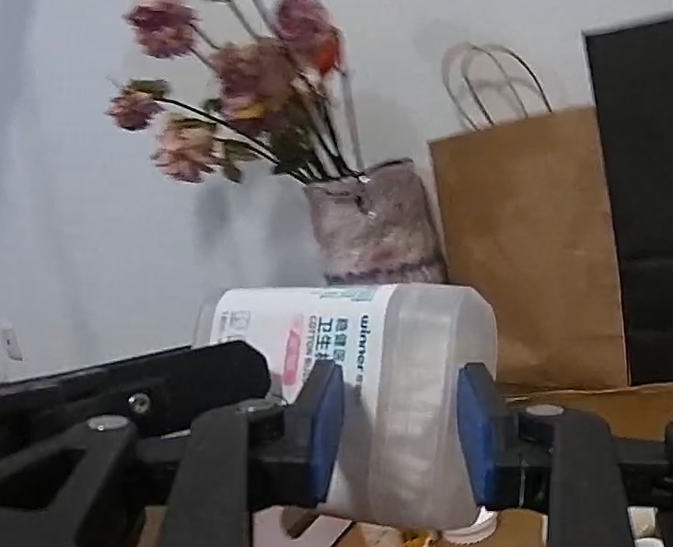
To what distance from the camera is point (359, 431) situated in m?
0.15

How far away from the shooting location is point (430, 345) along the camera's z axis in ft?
0.47

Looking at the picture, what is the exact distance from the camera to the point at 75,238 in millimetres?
1300

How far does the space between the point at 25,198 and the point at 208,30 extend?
734 mm

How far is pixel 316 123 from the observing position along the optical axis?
0.73 meters

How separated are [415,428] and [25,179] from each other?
144.3cm

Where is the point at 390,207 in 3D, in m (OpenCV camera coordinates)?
(0.055, -0.067, 0.697)

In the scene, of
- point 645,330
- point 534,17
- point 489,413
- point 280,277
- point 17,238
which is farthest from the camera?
point 17,238

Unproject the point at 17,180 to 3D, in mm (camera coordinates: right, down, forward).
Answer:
(-717, -195, 1410)

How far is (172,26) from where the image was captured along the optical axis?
2.072 ft

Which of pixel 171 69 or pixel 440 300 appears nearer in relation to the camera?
pixel 440 300

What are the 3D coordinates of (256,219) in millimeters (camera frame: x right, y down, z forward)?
(-113, -75, 964)

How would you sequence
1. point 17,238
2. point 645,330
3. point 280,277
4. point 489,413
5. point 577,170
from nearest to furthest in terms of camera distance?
point 489,413 → point 645,330 → point 577,170 → point 280,277 → point 17,238

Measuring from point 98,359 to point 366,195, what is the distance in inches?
35.70

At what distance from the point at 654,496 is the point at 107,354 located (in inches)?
53.77

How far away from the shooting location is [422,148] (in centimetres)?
76.4

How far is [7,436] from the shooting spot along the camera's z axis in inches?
4.10

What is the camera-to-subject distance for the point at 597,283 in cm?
59.5

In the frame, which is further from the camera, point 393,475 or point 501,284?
point 501,284

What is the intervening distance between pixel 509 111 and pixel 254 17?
0.38 metres

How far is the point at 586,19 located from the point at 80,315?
3.767 ft

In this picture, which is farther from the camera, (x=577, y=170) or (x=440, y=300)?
(x=577, y=170)

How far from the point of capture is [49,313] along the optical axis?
1473mm
